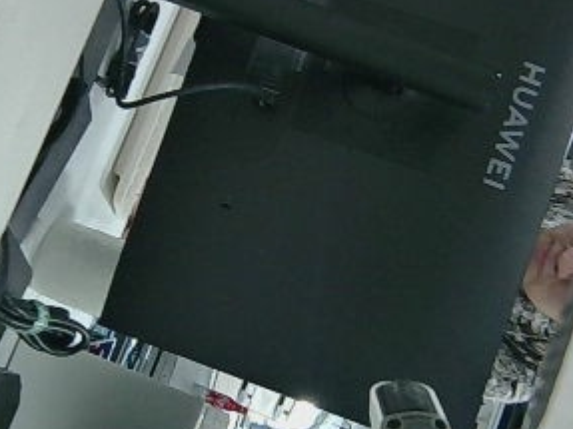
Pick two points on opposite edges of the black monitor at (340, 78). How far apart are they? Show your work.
Actual span ≈ 31.3 cm
Opposite edges: (198, 30), (562, 154)
Span in the image = √((562 - 198)² + (154 - 30)²) = 385 px
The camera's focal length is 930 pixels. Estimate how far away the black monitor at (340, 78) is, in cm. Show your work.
Distance from the camera = focal length · actual span / span in the image = 930 · 31.3 / 385 = 75.6 cm
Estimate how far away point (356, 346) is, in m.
0.737
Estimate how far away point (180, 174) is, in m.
0.764
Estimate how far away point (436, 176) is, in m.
0.739
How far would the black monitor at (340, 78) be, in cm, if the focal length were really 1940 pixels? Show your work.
Distance from the camera = focal length · actual span / span in the image = 1940 · 31.3 / 385 = 157.7 cm
